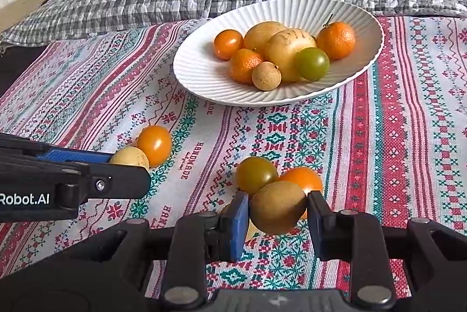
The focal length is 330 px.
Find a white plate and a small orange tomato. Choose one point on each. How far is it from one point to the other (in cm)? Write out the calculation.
White plate: at (197, 69), depth: about 32.4 cm
Small orange tomato: at (229, 39), depth: about 33.7 cm
Gap in the image plane: about 4.6 cm
Depth gap = 33.7 - 32.4 = 1.3 cm
Total distance = sqrt(gap in the image plane^2 + depth gap^2) = sqrt(4.6^2 + 1.3^2) = 4.8 cm
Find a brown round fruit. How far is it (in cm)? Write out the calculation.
Pixel: (278, 204)
Edge pixels: (261, 231), (292, 182)
Apparent size = sqrt((292 - 261)^2 + (231 - 182)^2) = 58 px
Physical size: about 2.5 cm
Depth = focal length * physical size / apparent size = 330 * 2.5 / 58 = 14.2 cm
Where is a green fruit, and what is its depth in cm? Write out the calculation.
Pixel: (310, 61)
Edge pixels: (300, 51), (324, 75)
Apparent size = sqrt((324 - 300)^2 + (75 - 51)^2) = 34 px
Physical size: about 3.1 cm
Depth = focal length * physical size / apparent size = 330 * 3.1 / 34 = 30.1 cm
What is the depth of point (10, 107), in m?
0.417
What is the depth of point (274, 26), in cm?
32.9
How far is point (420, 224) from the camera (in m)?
0.087
